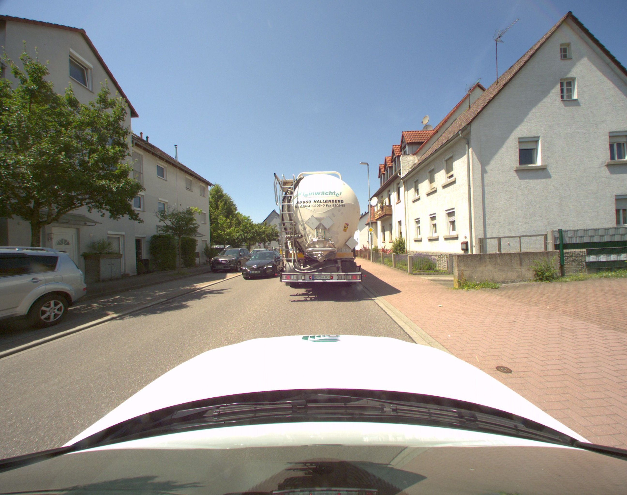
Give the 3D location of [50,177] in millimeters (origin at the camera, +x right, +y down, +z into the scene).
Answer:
(-7263, -1831, 6373)

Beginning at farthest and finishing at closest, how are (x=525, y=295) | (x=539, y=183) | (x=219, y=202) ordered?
(x=219, y=202) > (x=539, y=183) > (x=525, y=295)

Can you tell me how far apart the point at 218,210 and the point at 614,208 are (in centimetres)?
4851

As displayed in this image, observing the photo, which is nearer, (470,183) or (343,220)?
(343,220)

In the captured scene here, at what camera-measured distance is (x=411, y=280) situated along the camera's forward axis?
373 inches

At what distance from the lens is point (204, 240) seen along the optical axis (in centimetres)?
2352

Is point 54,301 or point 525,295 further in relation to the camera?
point 525,295

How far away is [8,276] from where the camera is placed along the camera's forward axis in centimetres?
462

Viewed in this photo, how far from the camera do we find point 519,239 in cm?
1082

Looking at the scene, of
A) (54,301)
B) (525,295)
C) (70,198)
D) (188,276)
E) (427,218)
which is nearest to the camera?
(54,301)

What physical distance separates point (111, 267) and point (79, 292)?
7496mm

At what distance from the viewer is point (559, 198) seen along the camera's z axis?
10720mm

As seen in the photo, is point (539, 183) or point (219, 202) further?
point (219, 202)

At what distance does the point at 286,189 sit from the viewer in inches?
290

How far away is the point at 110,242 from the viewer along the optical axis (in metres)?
11.7

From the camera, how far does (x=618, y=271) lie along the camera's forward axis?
7.01 m

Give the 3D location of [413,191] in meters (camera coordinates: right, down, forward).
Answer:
(7.29, -4.10, 17.91)

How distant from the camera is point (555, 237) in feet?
24.2

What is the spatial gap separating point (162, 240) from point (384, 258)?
49.4 feet

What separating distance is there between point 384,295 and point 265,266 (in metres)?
7.34

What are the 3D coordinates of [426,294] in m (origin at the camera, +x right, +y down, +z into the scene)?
(3.18, 1.39, 6.88)

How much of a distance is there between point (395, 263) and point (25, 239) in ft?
54.3

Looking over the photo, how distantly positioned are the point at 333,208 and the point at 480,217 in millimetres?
8207
